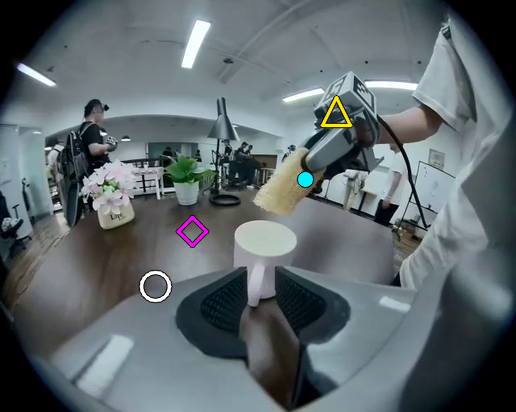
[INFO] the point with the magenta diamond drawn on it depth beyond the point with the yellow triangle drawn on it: 16.0 cm
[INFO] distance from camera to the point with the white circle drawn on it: 13.9 cm
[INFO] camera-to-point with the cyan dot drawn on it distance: 14.3 cm
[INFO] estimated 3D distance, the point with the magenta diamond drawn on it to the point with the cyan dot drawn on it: 29.7 cm
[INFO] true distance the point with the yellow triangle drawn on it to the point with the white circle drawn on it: 39.4 cm
